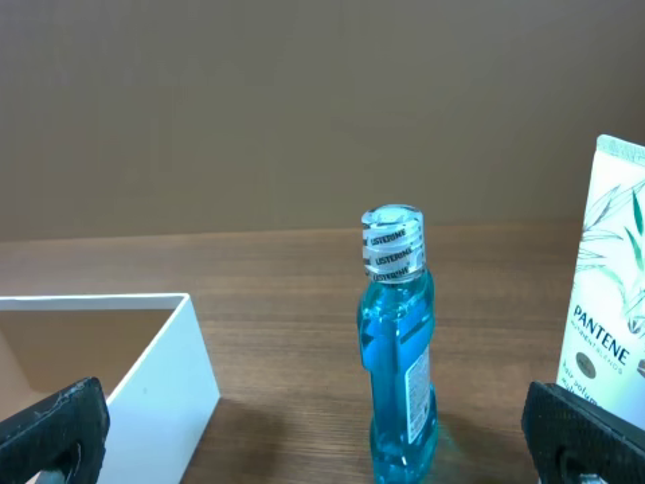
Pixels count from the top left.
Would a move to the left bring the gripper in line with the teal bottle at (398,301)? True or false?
False
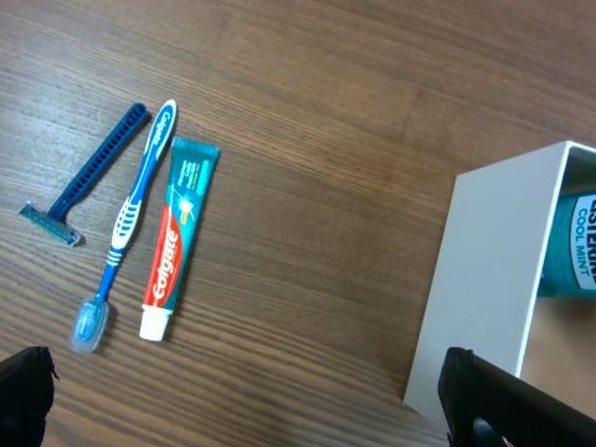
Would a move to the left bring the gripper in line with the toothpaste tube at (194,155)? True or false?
True
